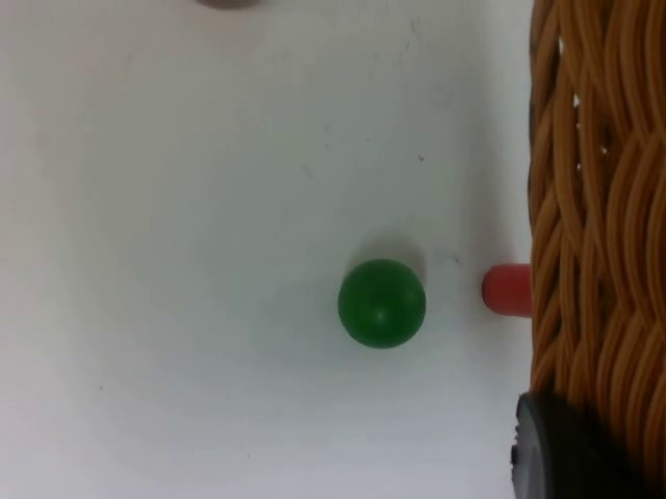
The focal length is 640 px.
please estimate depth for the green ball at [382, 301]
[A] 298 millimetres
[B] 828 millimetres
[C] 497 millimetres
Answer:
[A] 298 millimetres
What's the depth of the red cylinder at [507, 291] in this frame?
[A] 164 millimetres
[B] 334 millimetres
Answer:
[B] 334 millimetres
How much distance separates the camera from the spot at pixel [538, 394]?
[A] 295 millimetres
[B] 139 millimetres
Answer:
[B] 139 millimetres
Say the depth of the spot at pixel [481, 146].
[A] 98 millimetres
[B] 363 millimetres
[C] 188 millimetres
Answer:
[B] 363 millimetres
